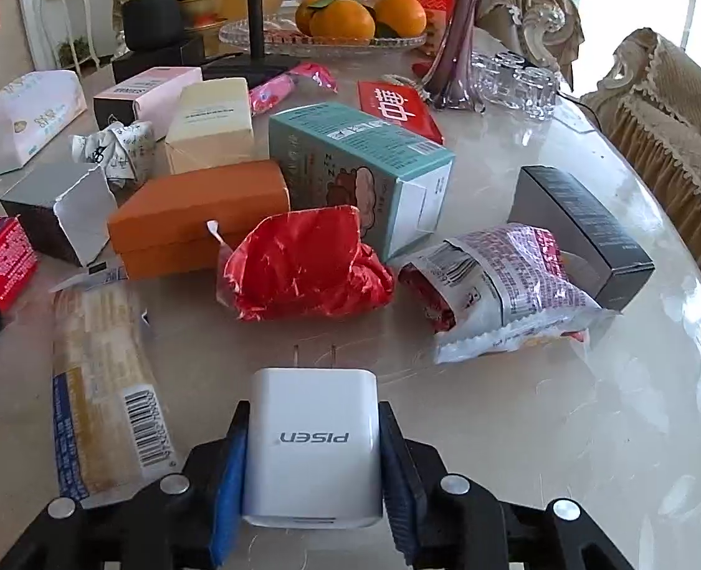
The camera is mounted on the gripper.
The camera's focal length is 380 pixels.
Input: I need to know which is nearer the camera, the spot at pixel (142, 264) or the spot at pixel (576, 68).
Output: It looks like the spot at pixel (142, 264) is nearer.
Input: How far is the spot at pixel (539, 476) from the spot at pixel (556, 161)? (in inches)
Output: They're about 10.5 inches apart.
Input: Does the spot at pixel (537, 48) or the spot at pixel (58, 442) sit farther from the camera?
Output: My answer is the spot at pixel (537, 48).
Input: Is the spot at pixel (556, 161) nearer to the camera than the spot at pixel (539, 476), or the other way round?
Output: the spot at pixel (539, 476)
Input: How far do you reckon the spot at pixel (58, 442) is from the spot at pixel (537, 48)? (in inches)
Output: The distance is about 52.1 inches.
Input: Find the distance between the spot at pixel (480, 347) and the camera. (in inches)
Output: I'd say 4.3 inches.
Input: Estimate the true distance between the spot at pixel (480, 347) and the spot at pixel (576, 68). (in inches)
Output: About 56.2 inches.
